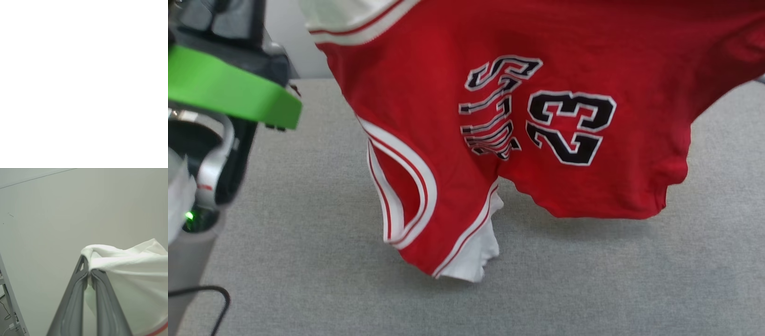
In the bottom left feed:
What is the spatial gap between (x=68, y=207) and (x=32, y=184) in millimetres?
217

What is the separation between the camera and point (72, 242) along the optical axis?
596 mm

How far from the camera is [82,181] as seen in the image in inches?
22.00

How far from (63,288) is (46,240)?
10.66 inches

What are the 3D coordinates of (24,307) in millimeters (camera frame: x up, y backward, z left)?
(-309, -638, 330)

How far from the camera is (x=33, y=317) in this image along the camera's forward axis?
64.6cm

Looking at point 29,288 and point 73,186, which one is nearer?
point 73,186

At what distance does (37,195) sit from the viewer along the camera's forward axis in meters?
0.562

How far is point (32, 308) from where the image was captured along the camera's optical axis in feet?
2.095

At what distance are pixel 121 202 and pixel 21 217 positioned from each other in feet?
1.697

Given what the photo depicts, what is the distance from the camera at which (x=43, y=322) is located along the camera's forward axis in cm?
65.1

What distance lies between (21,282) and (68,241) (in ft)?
1.117

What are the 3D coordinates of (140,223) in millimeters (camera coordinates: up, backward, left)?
(154, -592, -294)

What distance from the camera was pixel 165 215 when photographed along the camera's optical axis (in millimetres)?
590

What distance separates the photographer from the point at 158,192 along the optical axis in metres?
0.573

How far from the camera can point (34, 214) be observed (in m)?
0.574

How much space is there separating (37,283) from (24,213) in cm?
37.7

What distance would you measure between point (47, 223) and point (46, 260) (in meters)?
0.191

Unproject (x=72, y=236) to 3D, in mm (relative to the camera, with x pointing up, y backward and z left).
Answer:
(82, -592, 60)
